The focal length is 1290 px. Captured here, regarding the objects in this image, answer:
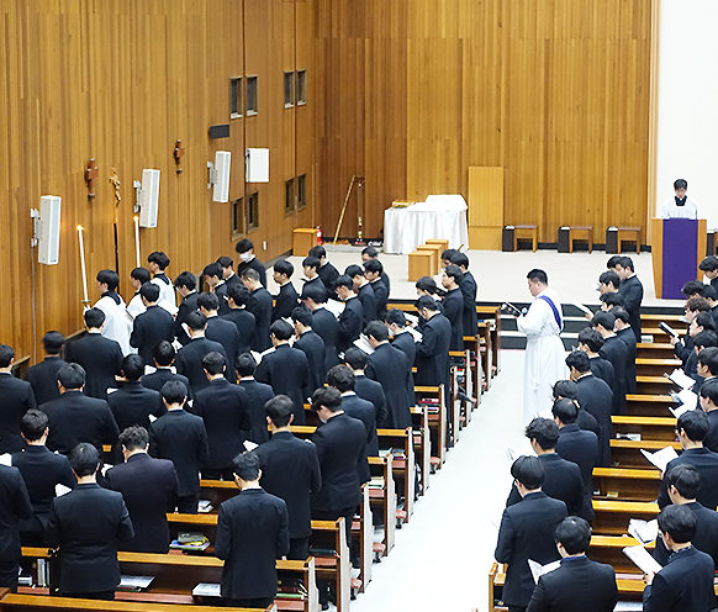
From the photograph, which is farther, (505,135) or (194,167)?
(505,135)

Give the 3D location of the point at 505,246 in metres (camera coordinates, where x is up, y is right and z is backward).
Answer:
(1.10, 2.69, -23.77)

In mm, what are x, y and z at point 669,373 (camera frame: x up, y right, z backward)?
(-714, 3294, -13714)

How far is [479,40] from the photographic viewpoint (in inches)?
935

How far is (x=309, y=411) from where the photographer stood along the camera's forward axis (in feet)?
39.2

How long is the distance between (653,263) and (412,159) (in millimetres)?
6498

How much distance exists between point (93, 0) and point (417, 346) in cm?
533

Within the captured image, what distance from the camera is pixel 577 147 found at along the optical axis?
23.7m

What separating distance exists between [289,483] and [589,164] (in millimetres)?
16439

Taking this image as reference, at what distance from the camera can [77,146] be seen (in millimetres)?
13806

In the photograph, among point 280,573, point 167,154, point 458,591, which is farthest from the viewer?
point 167,154

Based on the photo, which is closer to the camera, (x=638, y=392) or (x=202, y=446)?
(x=202, y=446)

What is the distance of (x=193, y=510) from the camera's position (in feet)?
31.2

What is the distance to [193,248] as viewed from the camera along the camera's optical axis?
17503 millimetres

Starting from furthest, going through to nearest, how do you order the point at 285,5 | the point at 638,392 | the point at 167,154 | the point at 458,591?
the point at 285,5 → the point at 167,154 → the point at 638,392 → the point at 458,591

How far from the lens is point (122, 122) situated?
49.2 feet

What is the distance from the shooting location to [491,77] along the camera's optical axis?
23.8 metres

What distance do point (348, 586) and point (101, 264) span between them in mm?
6765

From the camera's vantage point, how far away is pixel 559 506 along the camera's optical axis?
737 cm

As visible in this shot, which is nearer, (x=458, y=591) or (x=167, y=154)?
(x=458, y=591)

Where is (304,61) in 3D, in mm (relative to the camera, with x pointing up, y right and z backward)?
(4457, -999, -23507)

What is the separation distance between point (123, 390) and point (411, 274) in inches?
441

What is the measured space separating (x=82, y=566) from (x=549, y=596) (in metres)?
2.73
